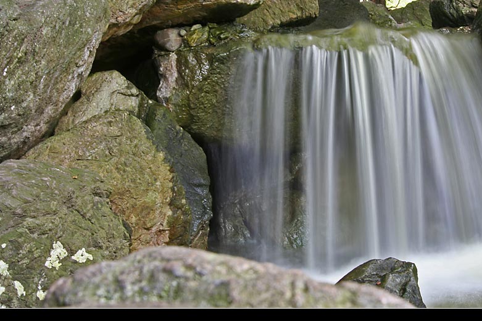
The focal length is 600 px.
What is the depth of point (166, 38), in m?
5.855
